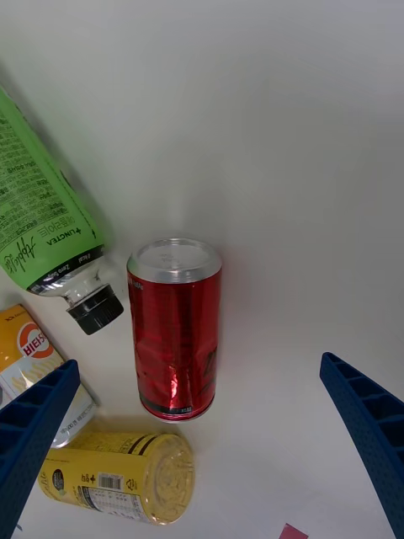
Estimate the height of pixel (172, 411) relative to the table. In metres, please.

It's 0.055 m up.

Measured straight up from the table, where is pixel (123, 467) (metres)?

It's 0.048 m up.

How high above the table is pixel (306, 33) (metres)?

It's 0.000 m up.

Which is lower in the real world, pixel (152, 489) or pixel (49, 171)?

Pixel (49, 171) is lower.

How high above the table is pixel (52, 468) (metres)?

It's 0.053 m up.

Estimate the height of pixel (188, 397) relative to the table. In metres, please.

It's 0.050 m up.

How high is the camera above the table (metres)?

It's 0.172 m up.

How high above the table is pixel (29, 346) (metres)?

It's 0.027 m up.

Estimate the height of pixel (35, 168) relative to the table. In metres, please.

Its height is 0.035 m.

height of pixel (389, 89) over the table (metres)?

Its height is 0.000 m.

